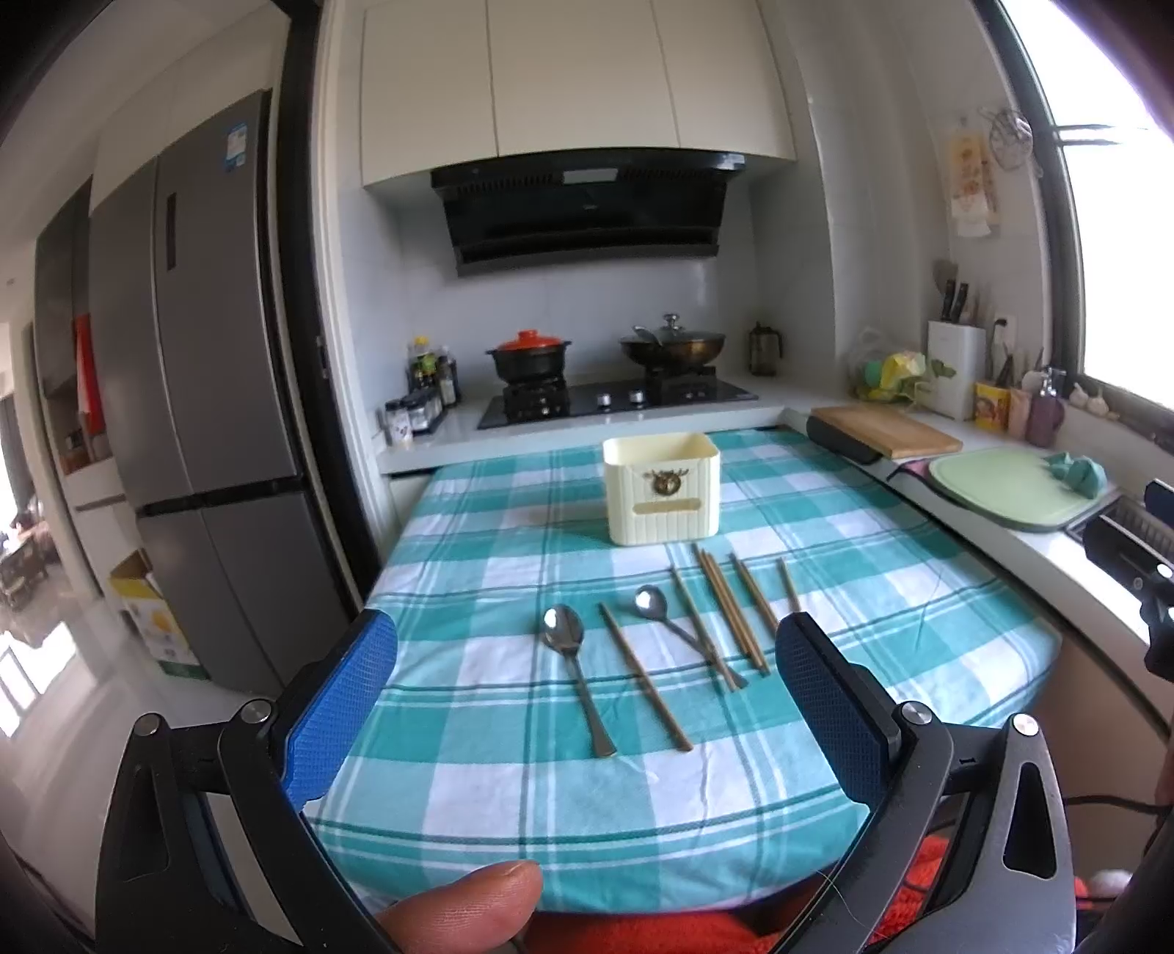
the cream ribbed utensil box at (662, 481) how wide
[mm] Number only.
157
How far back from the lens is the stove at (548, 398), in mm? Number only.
1261
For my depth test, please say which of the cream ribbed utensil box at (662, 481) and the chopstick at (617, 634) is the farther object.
cream ribbed utensil box
